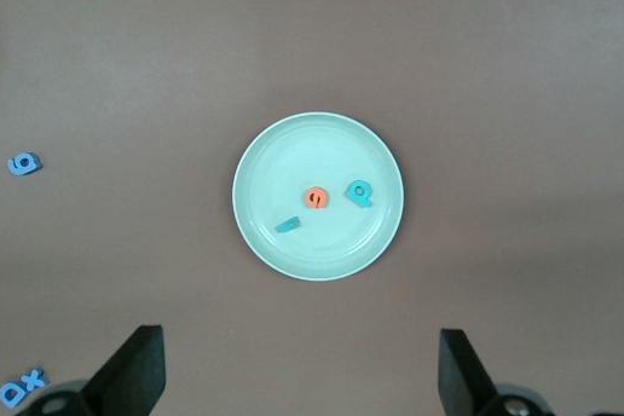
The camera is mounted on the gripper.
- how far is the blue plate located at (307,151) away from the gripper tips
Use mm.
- 402 millimeters
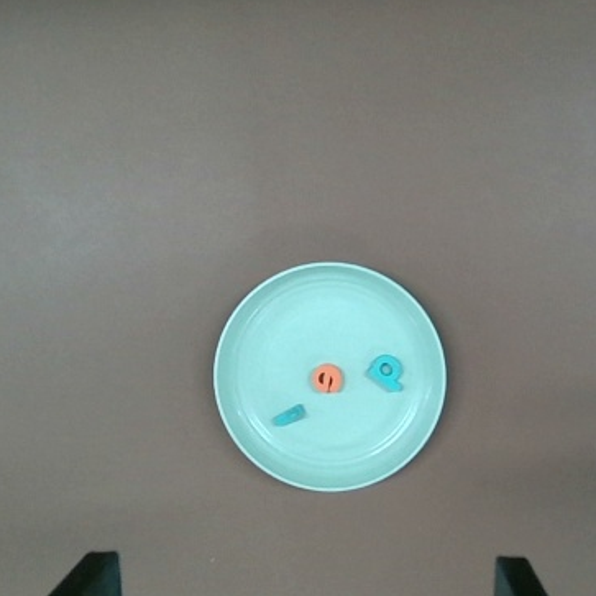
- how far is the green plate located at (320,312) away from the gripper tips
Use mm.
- 402 millimeters
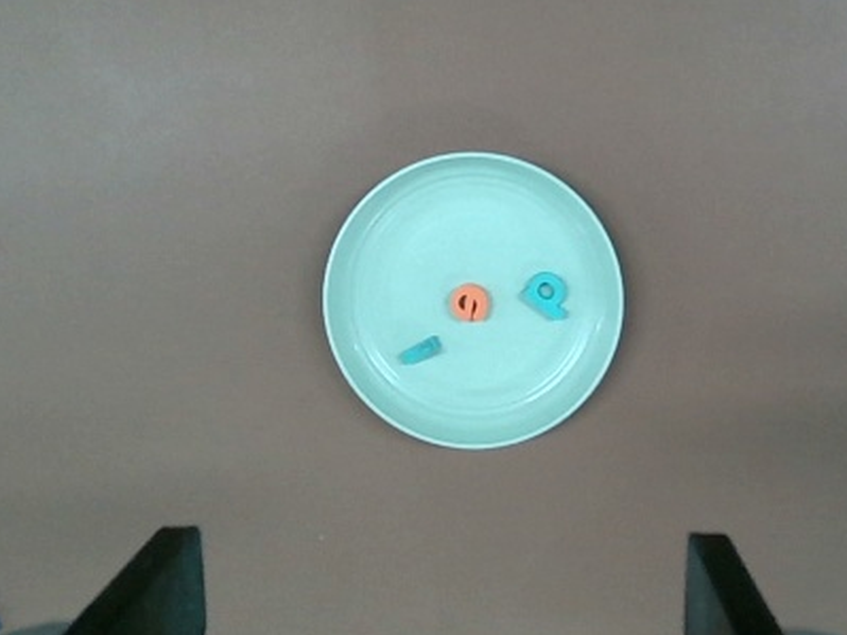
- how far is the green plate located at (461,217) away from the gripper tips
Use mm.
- 402 millimeters
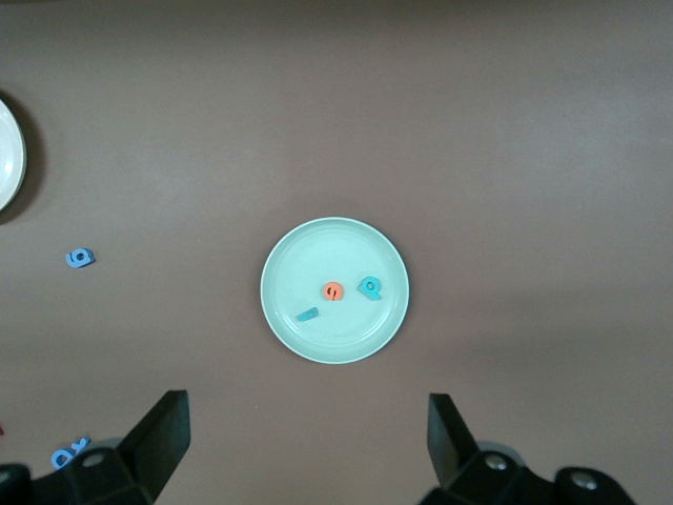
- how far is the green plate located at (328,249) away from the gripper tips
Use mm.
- 400 millimeters
